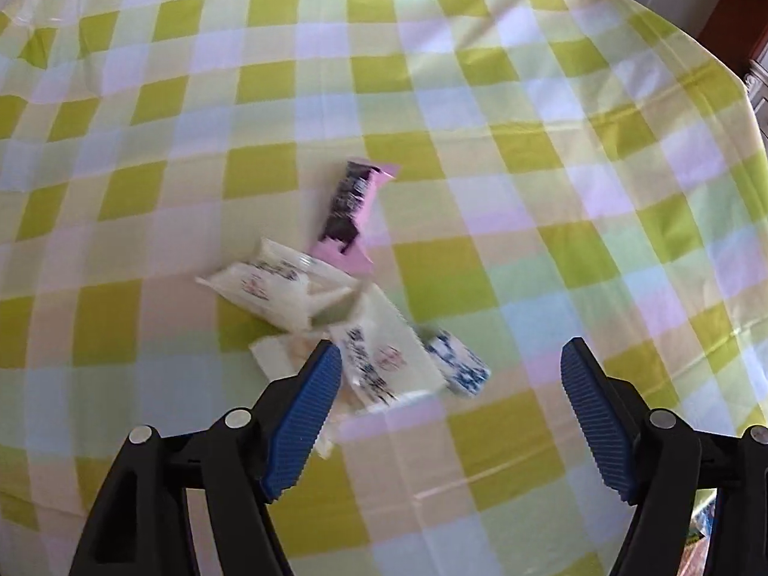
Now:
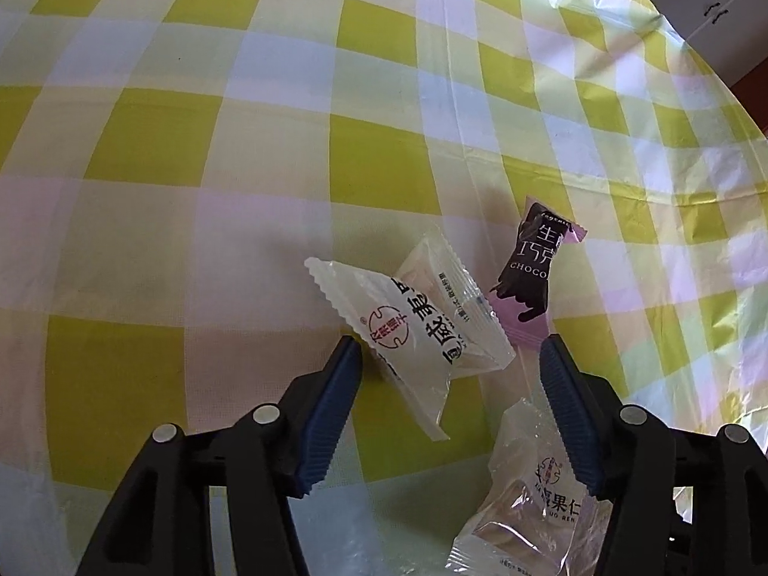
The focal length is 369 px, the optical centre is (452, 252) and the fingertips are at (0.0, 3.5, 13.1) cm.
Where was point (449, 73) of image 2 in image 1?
[322, 90]
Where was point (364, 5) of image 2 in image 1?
[255, 66]
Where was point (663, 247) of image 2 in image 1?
[572, 168]
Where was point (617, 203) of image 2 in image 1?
[501, 142]
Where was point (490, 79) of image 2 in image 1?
[361, 81]
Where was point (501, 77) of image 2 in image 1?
[374, 76]
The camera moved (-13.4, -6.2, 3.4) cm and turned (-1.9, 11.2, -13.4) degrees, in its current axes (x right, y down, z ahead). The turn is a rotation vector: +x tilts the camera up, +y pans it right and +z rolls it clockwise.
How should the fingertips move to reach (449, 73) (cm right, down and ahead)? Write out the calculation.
In image 1: (322, 90)
Lens distortion: too large to triangulate
Estimated depth ≈ 23.6 cm
Right of the camera ≈ -0.2 cm
Down from the camera ≈ -12.4 cm
From the fingertips = (right, down, depth) − fingertips = (-0.2, -12.4, 23.6) − (0.0, 3.5, 13.1) = (-0.2, -15.9, 10.5) cm
Would closing now pinch that exact spot? no
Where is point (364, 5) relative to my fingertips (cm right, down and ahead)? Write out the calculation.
In image 1: (255, 66)
Lens distortion: too large to triangulate
Estimated depth ≈ 20.9 cm
Right of the camera ≈ -6.1 cm
Down from the camera ≈ -17.1 cm
From the fingertips = (right, down, depth) − fingertips = (-6.1, -17.1, 20.9) − (0.0, 3.5, 13.1) = (-6.1, -20.6, 7.8) cm
Would closing now pinch that exact spot? no
